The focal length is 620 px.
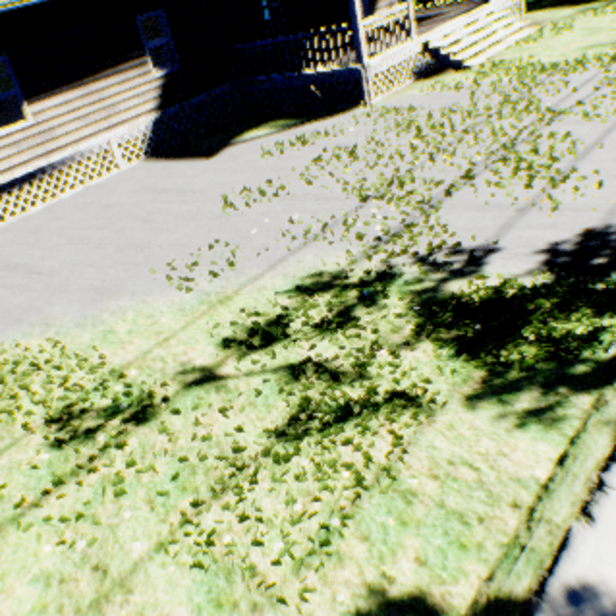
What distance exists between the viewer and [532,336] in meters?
6.49

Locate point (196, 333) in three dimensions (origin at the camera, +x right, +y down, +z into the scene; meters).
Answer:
(-1.49, 0.34, 7.98)

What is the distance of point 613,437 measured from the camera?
16.2 ft

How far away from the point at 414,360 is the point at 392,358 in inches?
8.7

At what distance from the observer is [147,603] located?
4.43 metres

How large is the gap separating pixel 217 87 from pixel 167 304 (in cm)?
1244

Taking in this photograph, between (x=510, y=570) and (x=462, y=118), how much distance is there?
1163 centimetres

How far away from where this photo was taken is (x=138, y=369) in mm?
7452

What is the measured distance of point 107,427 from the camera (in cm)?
650

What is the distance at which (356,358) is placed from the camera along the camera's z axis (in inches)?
264

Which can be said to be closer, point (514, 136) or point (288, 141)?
point (514, 136)

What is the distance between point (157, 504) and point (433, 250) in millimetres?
5149

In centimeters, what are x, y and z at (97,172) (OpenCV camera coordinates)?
(-579, -365, 1661)

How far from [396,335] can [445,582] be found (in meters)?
3.22

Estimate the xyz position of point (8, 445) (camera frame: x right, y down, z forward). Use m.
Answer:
(-3.35, 1.54, 6.57)

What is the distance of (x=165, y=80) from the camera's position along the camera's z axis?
17808mm

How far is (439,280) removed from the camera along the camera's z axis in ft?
25.9

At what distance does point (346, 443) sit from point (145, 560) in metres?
1.99

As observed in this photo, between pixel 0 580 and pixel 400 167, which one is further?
pixel 400 167

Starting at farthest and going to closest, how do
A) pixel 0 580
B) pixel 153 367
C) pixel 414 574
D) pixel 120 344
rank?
pixel 120 344 > pixel 153 367 > pixel 0 580 > pixel 414 574

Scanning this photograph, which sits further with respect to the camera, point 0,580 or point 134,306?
point 134,306

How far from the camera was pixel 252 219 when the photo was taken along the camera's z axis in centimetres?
1138

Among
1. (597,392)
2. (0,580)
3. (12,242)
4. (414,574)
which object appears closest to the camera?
(414,574)
